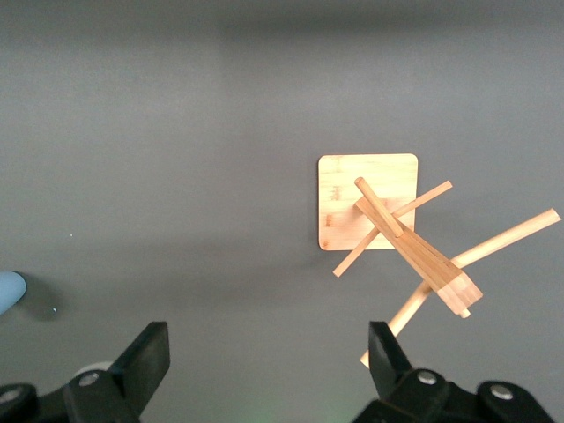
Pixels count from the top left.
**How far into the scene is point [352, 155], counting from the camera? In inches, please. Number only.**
21.6

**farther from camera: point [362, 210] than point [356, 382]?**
no

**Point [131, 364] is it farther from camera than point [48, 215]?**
no

